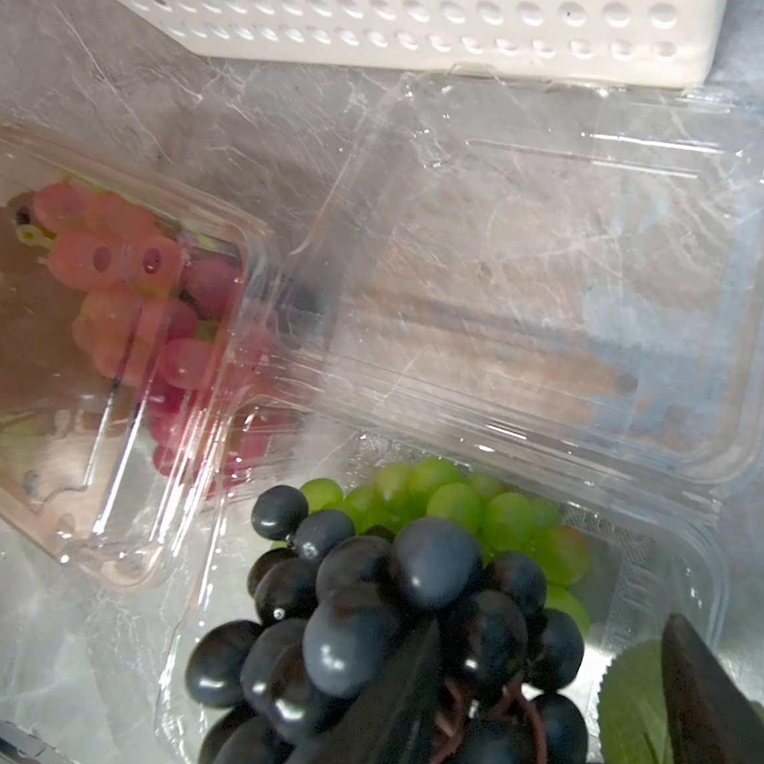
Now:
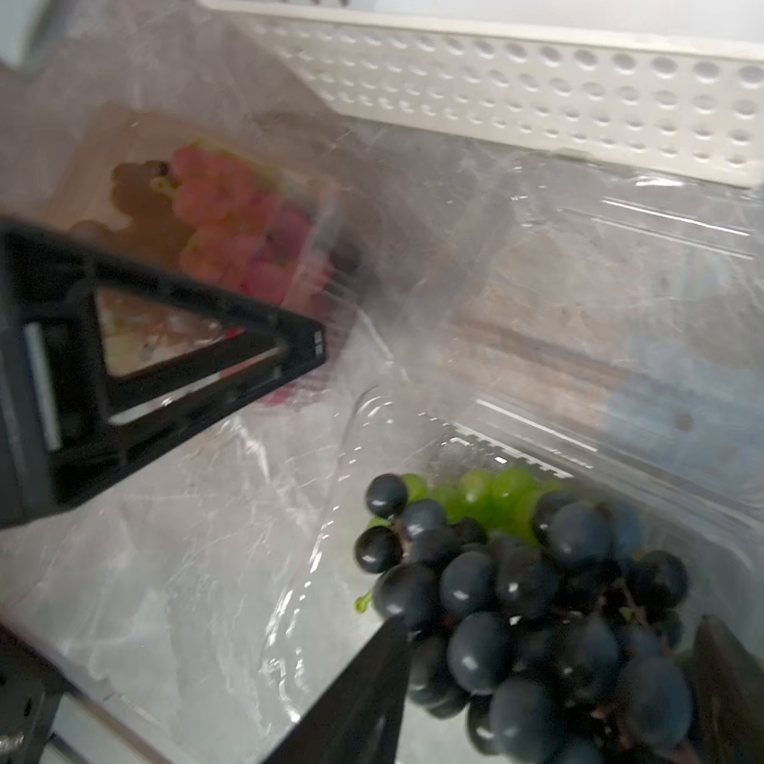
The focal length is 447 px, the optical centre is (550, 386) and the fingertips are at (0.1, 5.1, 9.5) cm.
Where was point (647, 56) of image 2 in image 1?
out of view
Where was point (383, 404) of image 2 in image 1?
[289, 401]
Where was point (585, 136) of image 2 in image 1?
[482, 44]
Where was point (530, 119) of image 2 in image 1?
[413, 29]
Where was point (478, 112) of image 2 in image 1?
[350, 28]
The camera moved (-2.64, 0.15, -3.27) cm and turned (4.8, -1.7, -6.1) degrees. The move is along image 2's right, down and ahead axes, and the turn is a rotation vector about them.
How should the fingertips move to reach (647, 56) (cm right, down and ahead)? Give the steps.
In image 1: out of view, so can't triangulate
Estimated depth ≈ 15.6 cm
Right of the camera ≈ 3.4 cm
Down from the camera ≈ -10.8 cm
From the fingertips = (right, down, depth) - fingertips = (3.4, -10.8, 15.6) - (0.1, 5.1, 9.5) = (3.3, -15.9, 6.1) cm
If I closed now, would that point be between the fingertips? no
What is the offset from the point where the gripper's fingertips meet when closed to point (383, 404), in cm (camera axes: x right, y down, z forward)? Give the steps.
In image 1: (289, 401)
Lens distortion: small
Without the rotation = (289, 401) rotated by (-4.8, 1.7, 6.1) degrees = (303, 411)
Shift in x = 303 - 383 = -80 px
Pixels from centre = 303 - 550 = -247 px
Depth = (focal length * move right - pixels from centre * move ahead) / shift = (447 * (-2.64) - (-247) * (-3.27)) / (-80) = (-1180.08 - 807.69) / (-80) = -1987.77 / (-80) = 24.8 cm
Right of the camera = (x - centre x) * depth / focal length = (383 - 550) * 24.8 / 447 = -9.3 cm
Down from the camera = (y - centre y) * depth / focal length = (404 - 386) * 24.8 / 447 = 1.0 cm
From the fingertips = (right, down, depth) - fingertips = (-9.3, 1.0, 24.8) - (0.1, 5.1, 9.5) = (-9.4, -4.1, 15.3) cm
If I closed now, would that point be between the fingertips? no
